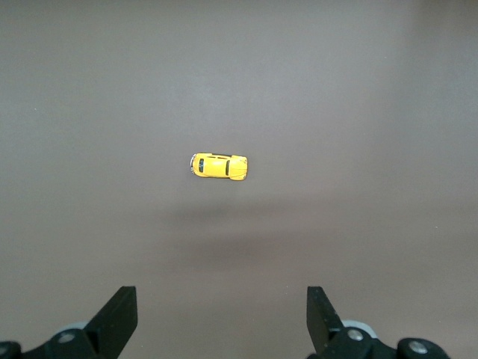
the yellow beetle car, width 4.7 cm
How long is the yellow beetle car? 11.0 cm
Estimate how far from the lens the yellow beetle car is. 55.3 cm
